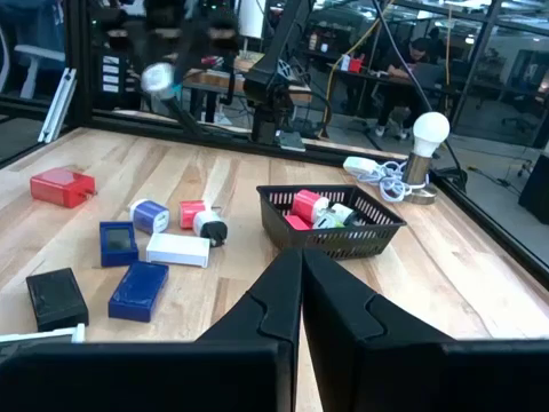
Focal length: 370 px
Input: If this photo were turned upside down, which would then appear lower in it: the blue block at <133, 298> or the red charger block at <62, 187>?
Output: the red charger block
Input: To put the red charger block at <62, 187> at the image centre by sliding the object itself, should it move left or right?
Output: right
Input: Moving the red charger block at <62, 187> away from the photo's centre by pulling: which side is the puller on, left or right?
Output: left
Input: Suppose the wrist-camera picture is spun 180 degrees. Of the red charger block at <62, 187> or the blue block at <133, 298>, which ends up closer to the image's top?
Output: the blue block
